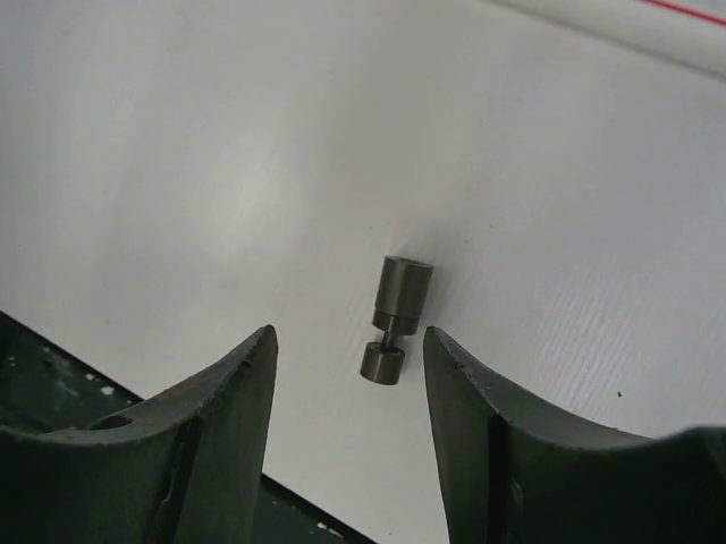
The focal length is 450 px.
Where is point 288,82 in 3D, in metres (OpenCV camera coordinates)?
(-0.046, -0.121, 0.277)

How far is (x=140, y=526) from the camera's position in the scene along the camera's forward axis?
0.059 meters

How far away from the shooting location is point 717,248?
224 mm

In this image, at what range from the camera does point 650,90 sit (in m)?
0.227

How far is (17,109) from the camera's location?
0.334 m

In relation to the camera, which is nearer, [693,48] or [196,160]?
[693,48]

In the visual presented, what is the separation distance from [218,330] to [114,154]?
0.147 metres

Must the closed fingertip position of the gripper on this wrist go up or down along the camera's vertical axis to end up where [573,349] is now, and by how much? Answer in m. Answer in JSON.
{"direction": "down", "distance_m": 0.021}

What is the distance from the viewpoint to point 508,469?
68 millimetres

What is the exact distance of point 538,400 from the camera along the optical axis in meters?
0.087

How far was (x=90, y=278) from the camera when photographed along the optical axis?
12.80 inches

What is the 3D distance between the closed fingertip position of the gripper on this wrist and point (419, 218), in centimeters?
13.0

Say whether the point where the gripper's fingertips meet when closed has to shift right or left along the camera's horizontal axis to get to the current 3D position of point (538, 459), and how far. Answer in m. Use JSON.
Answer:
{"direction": "right", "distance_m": 0.027}

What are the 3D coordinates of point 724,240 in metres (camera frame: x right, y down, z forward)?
(0.183, -0.018, 0.223)

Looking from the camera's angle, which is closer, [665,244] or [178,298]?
[665,244]

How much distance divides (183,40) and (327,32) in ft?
0.336

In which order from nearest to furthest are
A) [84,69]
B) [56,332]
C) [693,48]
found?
[693,48] → [84,69] → [56,332]

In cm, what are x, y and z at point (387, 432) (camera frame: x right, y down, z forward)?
(1.5, 9.7, 27.3)

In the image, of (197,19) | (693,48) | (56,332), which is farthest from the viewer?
(56,332)

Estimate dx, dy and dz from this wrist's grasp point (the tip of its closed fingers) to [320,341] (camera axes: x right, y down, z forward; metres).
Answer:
(-0.023, 0.022, 0.132)

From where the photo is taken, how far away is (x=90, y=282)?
0.325m

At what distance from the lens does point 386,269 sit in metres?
0.248

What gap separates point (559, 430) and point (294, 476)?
25.8 centimetres

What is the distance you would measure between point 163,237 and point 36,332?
140 millimetres

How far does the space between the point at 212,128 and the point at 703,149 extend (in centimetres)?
28.3

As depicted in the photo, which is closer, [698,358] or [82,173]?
[698,358]

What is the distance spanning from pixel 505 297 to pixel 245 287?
6.42 inches
